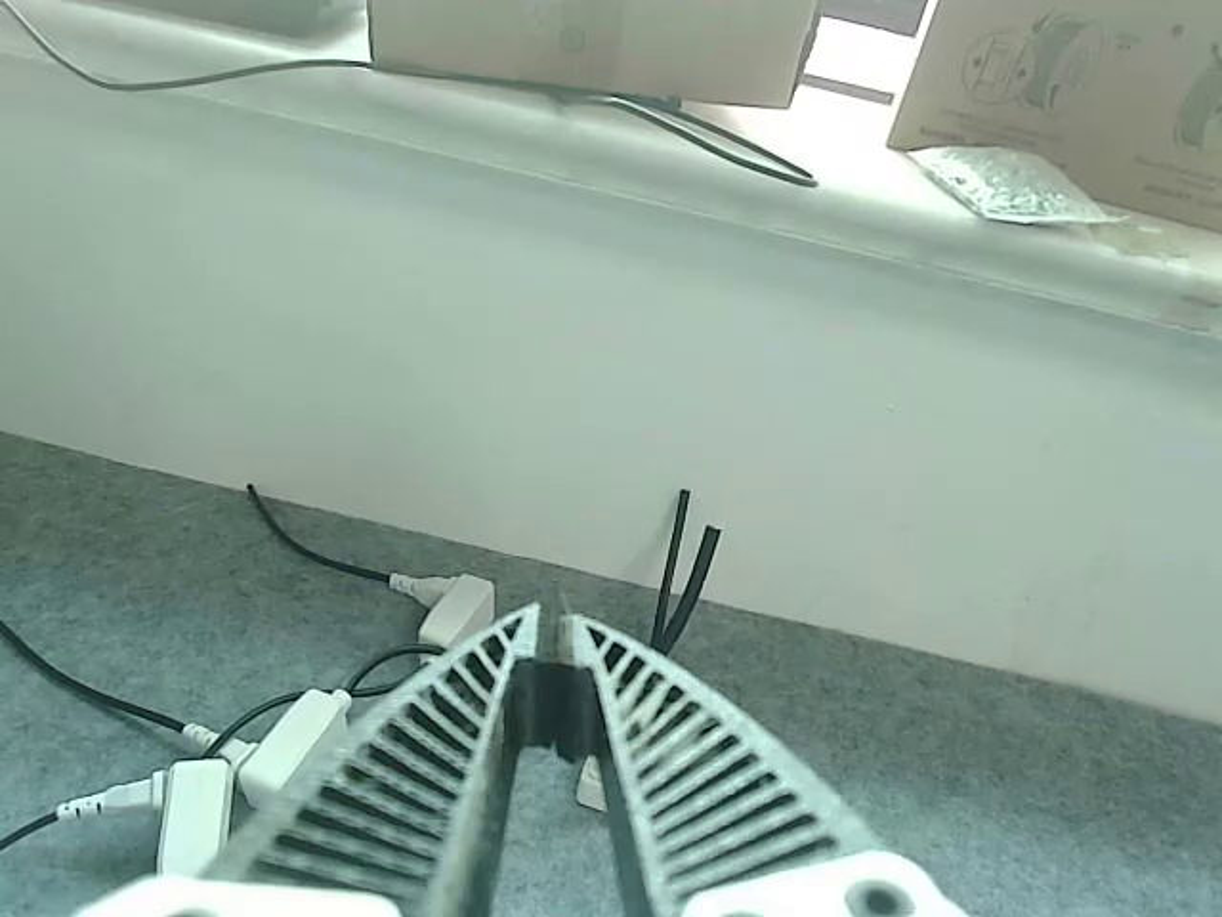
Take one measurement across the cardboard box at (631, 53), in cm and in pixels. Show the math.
True span ≈ 18.2 cm
Edges: (373, 53), (808, 53)
Span in pixels = 808 − 373 = 435 px
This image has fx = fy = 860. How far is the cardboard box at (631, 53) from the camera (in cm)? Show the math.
Distance from the camera = focal length × true span / span in pixels = 860 × 18.2 / 435 = 36.0 cm
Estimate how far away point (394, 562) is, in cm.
50.7
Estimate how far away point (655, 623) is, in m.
0.496
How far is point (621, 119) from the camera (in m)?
0.357
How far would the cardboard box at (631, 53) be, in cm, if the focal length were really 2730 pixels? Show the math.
Distance from the camera = focal length × true span / span in pixels = 2730 × 18.2 / 435 = 114.2 cm
